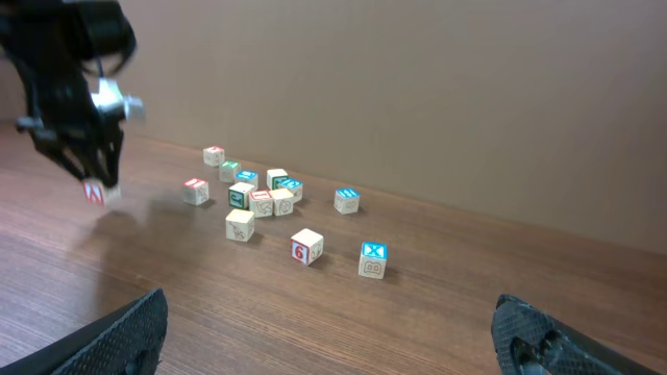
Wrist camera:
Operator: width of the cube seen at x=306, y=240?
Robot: 3.7 cm
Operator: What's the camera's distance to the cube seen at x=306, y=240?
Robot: 41.3 cm
